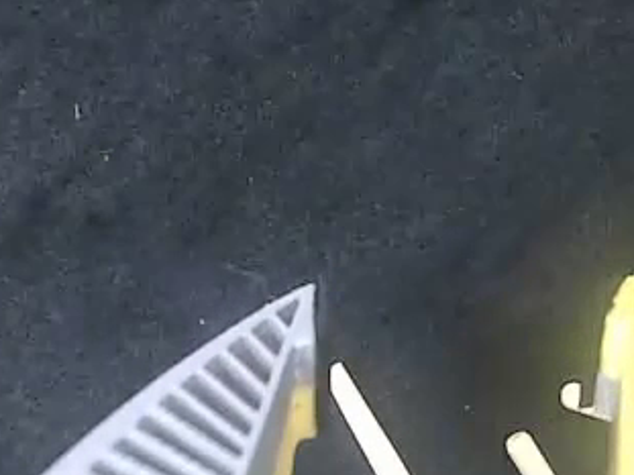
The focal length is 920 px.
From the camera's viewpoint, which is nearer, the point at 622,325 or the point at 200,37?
the point at 622,325

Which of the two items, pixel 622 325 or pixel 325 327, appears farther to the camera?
pixel 325 327

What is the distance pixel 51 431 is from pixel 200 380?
0.300ft

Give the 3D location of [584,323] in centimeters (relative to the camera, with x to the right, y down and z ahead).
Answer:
(5.6, 1.8, 19.2)

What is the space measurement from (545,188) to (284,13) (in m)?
0.067

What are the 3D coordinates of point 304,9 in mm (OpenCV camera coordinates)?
(-3, -49, 196)

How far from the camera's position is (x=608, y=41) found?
19.6 centimetres

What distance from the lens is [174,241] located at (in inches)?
7.62

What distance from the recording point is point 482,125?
19.5 cm

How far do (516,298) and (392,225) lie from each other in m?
0.030

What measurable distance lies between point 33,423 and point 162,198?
1.96 inches

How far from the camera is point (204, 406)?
0.107 m

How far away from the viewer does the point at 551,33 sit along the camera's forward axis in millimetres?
196

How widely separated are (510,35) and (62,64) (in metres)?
0.094

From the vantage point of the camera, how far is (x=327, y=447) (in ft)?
0.628

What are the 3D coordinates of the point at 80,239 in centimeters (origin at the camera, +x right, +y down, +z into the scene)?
(-4.7, 0.0, 19.4)

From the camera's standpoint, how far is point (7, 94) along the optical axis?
7.71 inches

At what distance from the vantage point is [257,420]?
0.105 meters

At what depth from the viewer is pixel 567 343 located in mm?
192

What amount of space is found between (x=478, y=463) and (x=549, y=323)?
32mm
